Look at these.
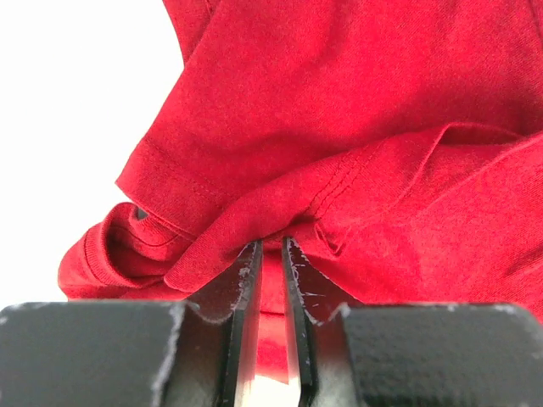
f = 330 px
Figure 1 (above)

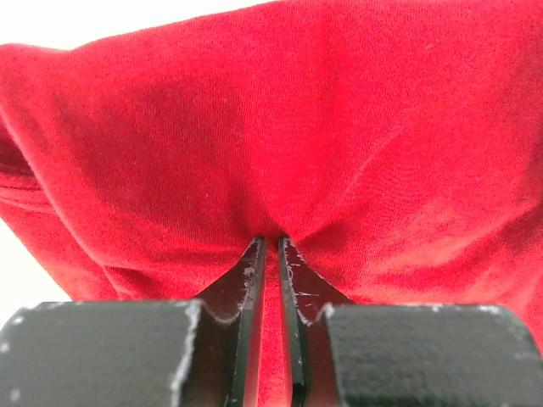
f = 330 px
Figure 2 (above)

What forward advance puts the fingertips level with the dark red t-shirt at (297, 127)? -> 7 mm.
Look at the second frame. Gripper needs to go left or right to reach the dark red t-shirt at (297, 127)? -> Right.
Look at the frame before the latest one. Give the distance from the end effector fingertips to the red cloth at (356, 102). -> 70 mm.
